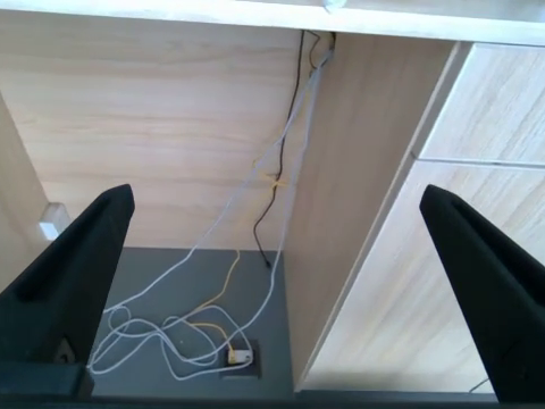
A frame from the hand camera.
1. Next, the distance between the spot at (85, 175) and the spot at (327, 385). In mm, please. Use a full sentence.
distance from the spot at (85, 175) to the spot at (327, 385) is roughly 848 millimetres
2. What depth would a depth sensor at the camera report for the spot at (327, 385)? In mm, please. Use a full sentence.
Seen from the camera, the spot at (327, 385) lies at a depth of 940 millimetres.
3. the spot at (165, 153) or the spot at (312, 357) nearer to camera
Use a full sentence.
Depth-wise, of the spot at (165, 153) and the spot at (312, 357), the nearer is the spot at (312, 357).
4. Is the spot at (47, 145) nearer than 2300 millimetres to the camera or not? Write 1 for yes and 0 for no.
1
5. What's the distance from my viewpoint to the spot at (117, 93)? In mm, please. Use a full sentence.
From the viewpoint of this photo, the spot at (117, 93) is 889 millimetres away.
6. What depth does the camera see the spot at (219, 385) at? In mm, please. Use a full sentence.
From the lens, the spot at (219, 385) is about 1019 millimetres away.
7. distance from camera to the spot at (85, 175)? In mm, please. Use a full sentence.
The range from the camera to the spot at (85, 175) is 1050 millimetres.
